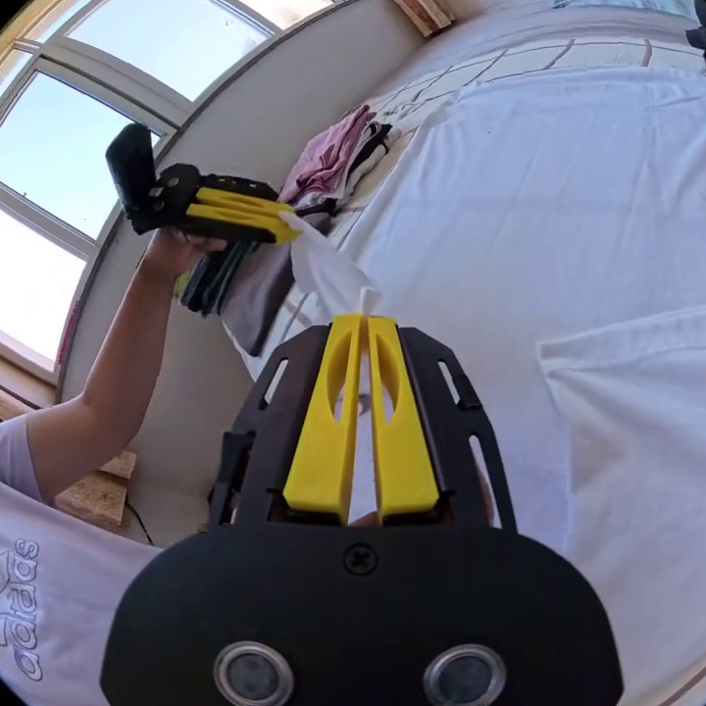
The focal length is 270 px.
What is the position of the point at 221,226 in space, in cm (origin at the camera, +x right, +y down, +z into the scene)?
(-10.8, -10.2, 19.7)

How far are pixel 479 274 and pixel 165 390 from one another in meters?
1.338

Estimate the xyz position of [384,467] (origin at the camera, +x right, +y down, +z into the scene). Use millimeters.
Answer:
(8, 29, 66)

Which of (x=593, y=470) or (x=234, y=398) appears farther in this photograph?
(x=234, y=398)

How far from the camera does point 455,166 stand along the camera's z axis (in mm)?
277

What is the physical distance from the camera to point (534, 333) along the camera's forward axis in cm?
14.7

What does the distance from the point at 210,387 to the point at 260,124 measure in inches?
46.81

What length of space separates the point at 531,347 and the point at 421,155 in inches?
13.91

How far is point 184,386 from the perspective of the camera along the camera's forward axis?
1.140 m

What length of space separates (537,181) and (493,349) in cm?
17.2

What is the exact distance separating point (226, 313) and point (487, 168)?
1.805 feet

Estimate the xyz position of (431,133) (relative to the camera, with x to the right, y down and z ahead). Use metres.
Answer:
(0.124, -0.360, 0.355)

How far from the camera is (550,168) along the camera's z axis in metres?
0.180

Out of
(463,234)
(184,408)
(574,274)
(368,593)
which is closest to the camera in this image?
(368,593)

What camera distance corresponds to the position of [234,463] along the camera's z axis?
68 mm

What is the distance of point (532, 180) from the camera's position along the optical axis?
0.190 meters

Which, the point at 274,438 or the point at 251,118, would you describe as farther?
the point at 251,118

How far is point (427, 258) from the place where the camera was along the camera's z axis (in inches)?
9.57

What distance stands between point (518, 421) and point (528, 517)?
0.054 metres

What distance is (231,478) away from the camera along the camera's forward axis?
0.215ft

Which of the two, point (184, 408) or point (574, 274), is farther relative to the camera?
point (184, 408)

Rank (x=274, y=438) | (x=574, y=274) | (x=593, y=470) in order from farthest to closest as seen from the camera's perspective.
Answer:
(x=574, y=274) > (x=593, y=470) > (x=274, y=438)

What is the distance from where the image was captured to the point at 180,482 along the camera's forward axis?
1268 millimetres
